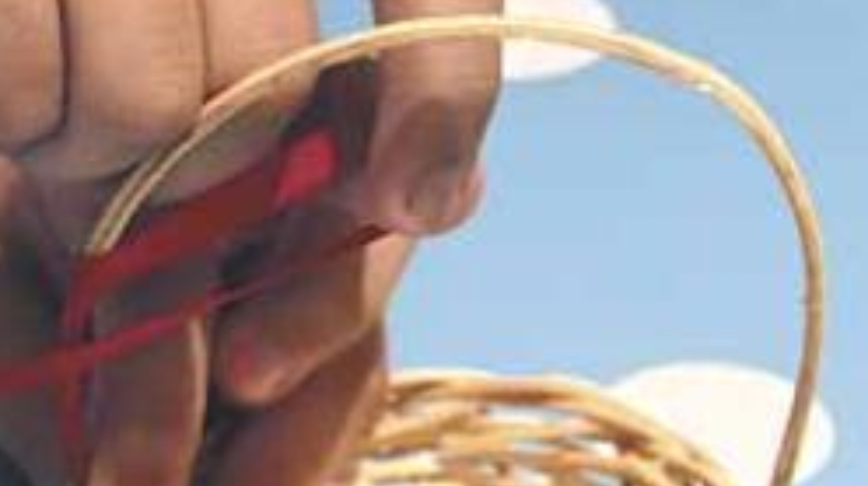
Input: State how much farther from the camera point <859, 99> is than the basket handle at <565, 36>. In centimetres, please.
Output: 17.6 cm.
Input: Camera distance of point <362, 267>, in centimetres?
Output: 69.3 cm.
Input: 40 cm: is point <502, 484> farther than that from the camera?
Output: Yes.
